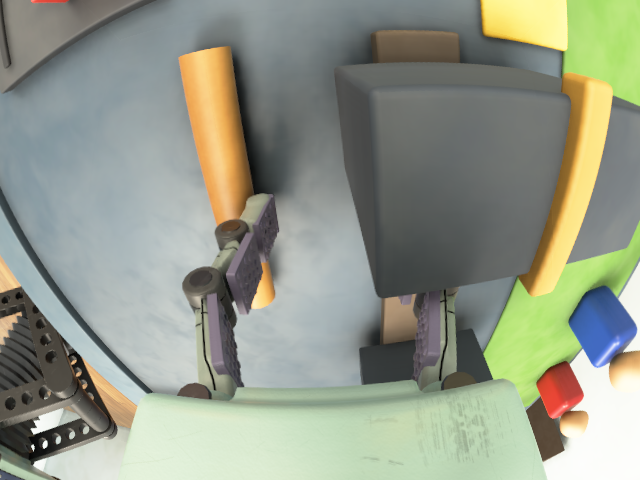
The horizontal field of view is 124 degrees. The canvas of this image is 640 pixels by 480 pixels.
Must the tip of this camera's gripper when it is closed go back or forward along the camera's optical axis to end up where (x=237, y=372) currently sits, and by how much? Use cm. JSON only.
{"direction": "back", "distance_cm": 5.5}

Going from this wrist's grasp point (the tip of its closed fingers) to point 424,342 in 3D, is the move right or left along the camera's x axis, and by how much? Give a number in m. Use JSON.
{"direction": "right", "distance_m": 0.028}

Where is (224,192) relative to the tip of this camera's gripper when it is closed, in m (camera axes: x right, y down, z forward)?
(-0.047, -0.016, -0.004)

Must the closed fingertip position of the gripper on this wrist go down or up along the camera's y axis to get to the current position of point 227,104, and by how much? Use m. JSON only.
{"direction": "up", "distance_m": 0.052}

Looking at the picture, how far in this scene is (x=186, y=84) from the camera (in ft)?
0.351

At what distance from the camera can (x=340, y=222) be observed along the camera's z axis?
17.6 centimetres

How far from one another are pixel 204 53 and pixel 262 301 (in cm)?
14.3

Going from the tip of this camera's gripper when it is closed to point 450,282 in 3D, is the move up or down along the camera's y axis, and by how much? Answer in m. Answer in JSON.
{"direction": "down", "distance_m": 0.017}

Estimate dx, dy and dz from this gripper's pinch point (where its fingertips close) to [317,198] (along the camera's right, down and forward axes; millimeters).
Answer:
(-2, -17, 27)

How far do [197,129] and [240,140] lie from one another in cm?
2.1

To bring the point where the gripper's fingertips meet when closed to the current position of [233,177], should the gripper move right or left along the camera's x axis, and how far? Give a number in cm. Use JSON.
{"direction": "left", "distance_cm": 4.2}

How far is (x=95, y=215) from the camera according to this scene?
0.166 m

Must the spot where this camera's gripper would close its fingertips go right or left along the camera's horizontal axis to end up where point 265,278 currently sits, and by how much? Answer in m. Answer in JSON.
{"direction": "left", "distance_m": 0.034}

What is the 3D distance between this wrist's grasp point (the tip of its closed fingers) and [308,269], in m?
0.064

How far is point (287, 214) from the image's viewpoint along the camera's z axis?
17.2 cm

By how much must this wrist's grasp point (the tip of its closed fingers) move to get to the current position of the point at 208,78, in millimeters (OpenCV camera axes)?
(-47, -60, -35)

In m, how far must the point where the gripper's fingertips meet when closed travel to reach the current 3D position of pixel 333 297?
0.089

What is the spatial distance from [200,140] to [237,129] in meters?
0.018

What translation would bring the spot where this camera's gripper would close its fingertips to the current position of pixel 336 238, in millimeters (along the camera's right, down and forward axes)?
(9, 6, 43)

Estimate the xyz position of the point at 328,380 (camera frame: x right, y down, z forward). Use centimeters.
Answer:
(0.9, 15.0, 29.2)
